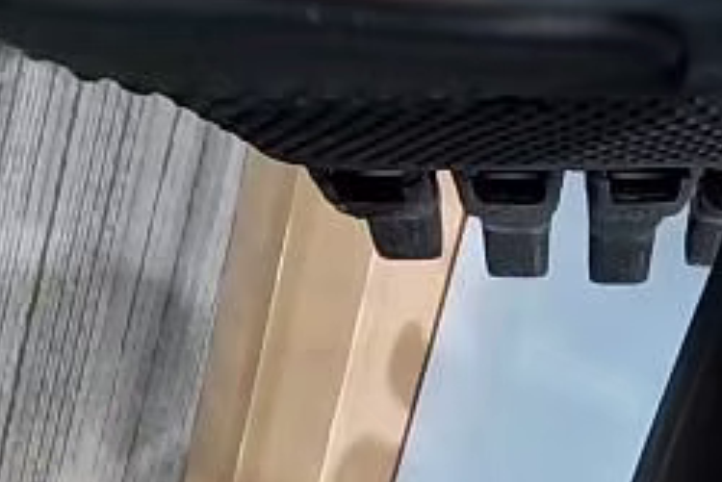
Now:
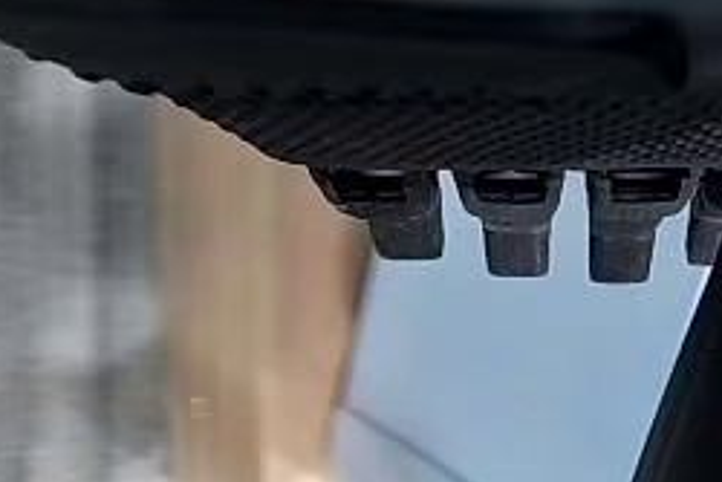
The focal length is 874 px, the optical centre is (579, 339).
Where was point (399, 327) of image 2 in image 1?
[481, 385]
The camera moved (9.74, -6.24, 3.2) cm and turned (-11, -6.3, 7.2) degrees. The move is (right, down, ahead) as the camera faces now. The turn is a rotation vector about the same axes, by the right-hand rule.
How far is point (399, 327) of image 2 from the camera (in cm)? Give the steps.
Same point in image 1: (481, 385)
Lens distortion: small
Corrected for the turn = (481, 385) rotated by (11, 6.3, -7.2) degrees = (573, 223)
Shift in x = 573 - 399 = 174 px
Pixels from centre = 573 - 579 = -6 px
Depth = (focal length * move right - pixels from centre * move ahead) / shift = (874 * 9.74 - (-6) * 3.2) / 174 = (8512.76 - (-19.2)) / 174 = 8531.96 / 174 = 49.0 cm
